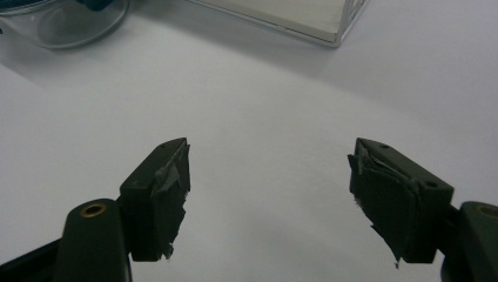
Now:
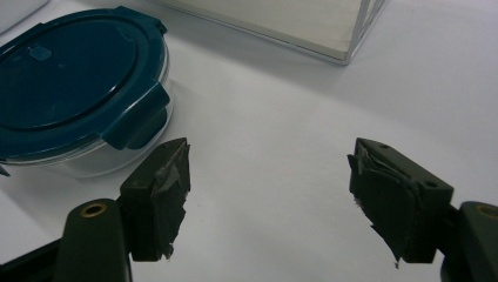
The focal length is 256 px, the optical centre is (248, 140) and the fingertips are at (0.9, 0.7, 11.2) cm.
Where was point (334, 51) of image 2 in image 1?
[323, 32]
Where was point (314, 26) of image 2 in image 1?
[303, 7]
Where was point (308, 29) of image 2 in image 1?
[297, 11]
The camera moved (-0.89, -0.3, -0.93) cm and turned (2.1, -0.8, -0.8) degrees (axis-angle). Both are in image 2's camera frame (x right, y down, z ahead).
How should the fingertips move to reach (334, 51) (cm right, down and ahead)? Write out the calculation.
In image 1: (323, 32)
Lens distortion: small
Corrected for the turn = (323, 32) rotated by (-2.1, 0.8, 0.8) degrees = (327, 44)
Shift in x = 327 - 334 = -7 px, too small to triangulate
Depth: about 24.5 cm
Right of the camera = (x - centre x) * depth / focal length = (334 - 248) * 24.5 / 256 = 8.2 cm
Down from the camera = (y - centre y) * depth / focal length = (51 - 140) * 24.5 / 256 = -8.5 cm
Offset = (right, down, depth) - fingertips = (8.2, -8.5, 24.5) - (0.9, 0.7, 11.2) = (7.3, -9.2, 13.3) cm
Between the fingers? no
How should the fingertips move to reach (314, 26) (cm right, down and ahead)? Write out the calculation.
In image 1: (303, 7)
Lens distortion: small
Corrected for the turn = (303, 7) rotated by (-2.1, 0.8, 0.8) degrees = (307, 19)
Shift in x = 307 - 314 = -7 px, too small to triangulate
Depth: about 26.4 cm
Right of the camera = (x - centre x) * depth / focal length = (314 - 248) * 26.4 / 256 = 6.8 cm
Down from the camera = (y - centre y) * depth / focal length = (26 - 140) * 26.4 / 256 = -11.8 cm
Offset = (right, down, depth) - fingertips = (6.8, -11.8, 26.4) - (0.9, 0.7, 11.2) = (5.9, -12.5, 15.2) cm
Between the fingers? no
